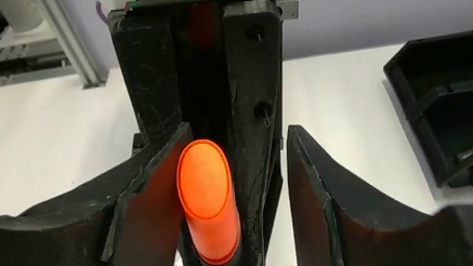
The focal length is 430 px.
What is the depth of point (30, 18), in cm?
105.8
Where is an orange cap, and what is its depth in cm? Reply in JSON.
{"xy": [205, 180], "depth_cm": 11.9}
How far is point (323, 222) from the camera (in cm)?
7.3
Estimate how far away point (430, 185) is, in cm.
57.7
